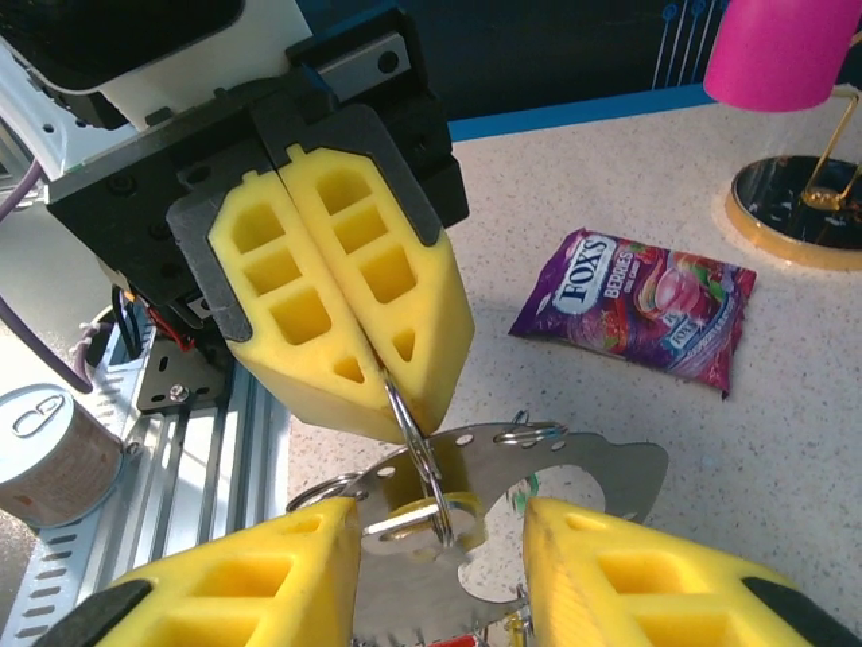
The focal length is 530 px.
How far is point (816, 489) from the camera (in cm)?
32.7
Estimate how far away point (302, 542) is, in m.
0.074
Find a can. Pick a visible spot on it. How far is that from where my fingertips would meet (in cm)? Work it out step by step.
Where the fingertips would meet: pixel (440, 524), depth ≈ 9.3 cm
Can: pixel (61, 458), depth ≈ 32.1 cm
Ahead = object depth − fingertip depth = 32.1 − 9.3 = 22.8 cm
Right of the fingertips ≈ -23.0 cm
Down from the fingertips ≈ 4.5 cm
Distance = √(ahead² + right² + down²) = √(22.8² + (-23.0)² + 4.5²) = 32.7 cm
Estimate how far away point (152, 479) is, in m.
0.370
